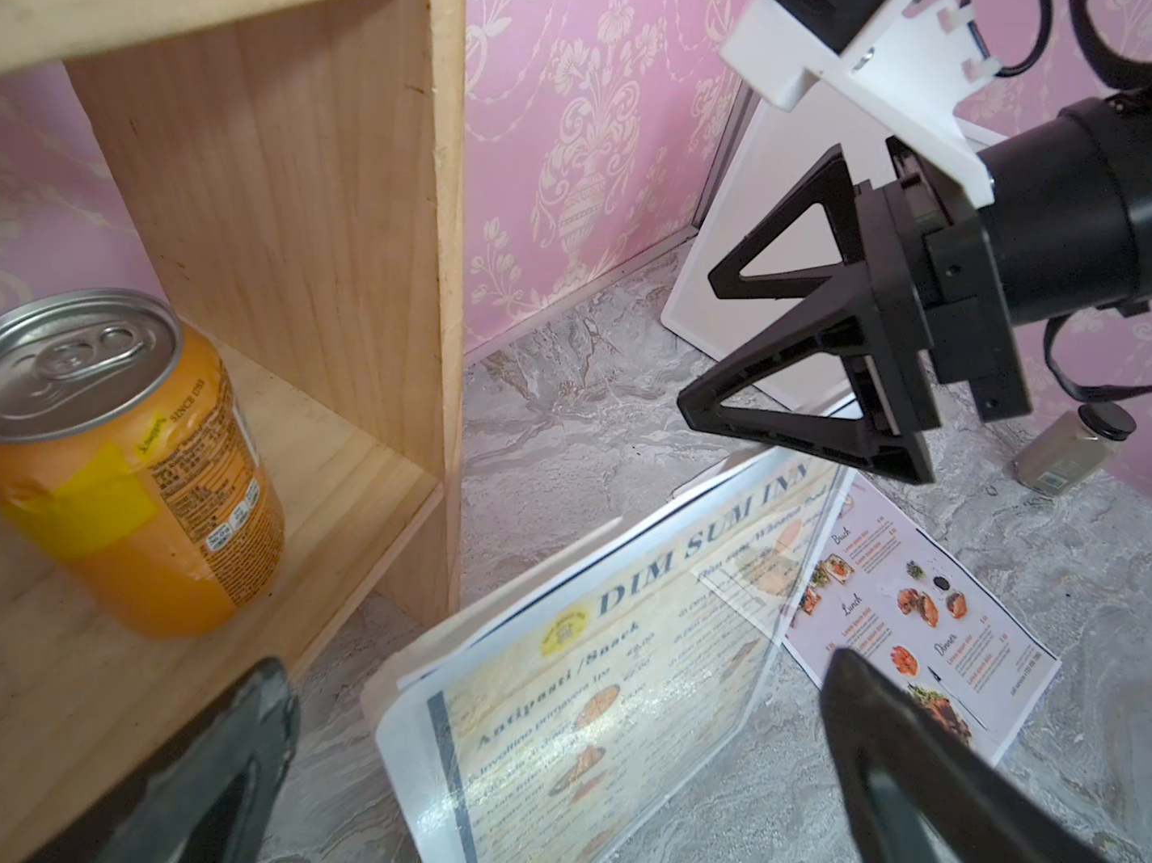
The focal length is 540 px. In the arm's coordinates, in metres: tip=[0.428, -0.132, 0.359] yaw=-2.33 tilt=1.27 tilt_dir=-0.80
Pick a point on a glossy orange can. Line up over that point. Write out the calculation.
Glossy orange can: at (87, 396)
Where the gripper would land: (506, 830)
Gap right in the picture: about -0.121 m
Gap up in the picture: about 0.063 m
Picture right, in the arm's axes = (cos(yaw), sin(yaw)) = (cos(-2.33), sin(-2.33)) = (-0.688, -0.725)
Picture up, in the arm's axes = (-sin(yaw), cos(yaw)) = (0.725, -0.688)
Move = gap right * picture right + gap up * picture up = -0.121 * (-0.688, -0.725) + 0.063 * (0.725, -0.688) = (0.129, 0.044) m
Goal = tip + move = (0.428, -0.132) + (0.129, 0.044) = (0.557, -0.088) m
Distance to move = sqrt(0.129^2 + 0.044^2) = 0.136 m
Already lined up (within 0.02 m)? 0.136 >= 0.02, so no
